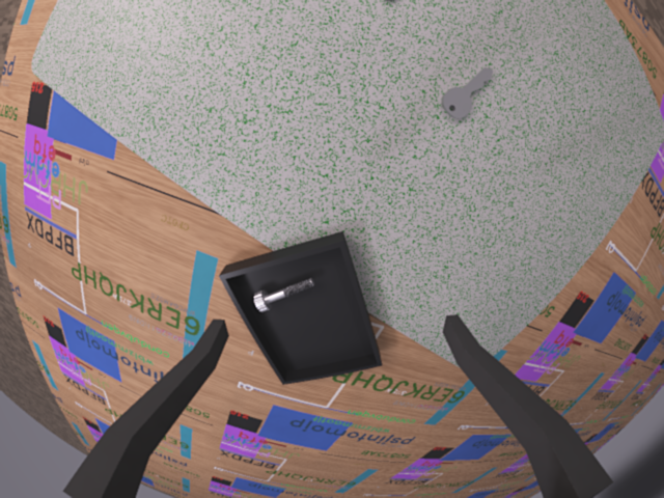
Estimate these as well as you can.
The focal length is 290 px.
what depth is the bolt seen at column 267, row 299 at 19.6 cm
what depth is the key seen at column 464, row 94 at 14.7 cm
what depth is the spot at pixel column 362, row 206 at 18.1 cm
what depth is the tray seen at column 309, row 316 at 21.4 cm
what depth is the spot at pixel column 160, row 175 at 17.3 cm
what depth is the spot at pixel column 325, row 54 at 14.2 cm
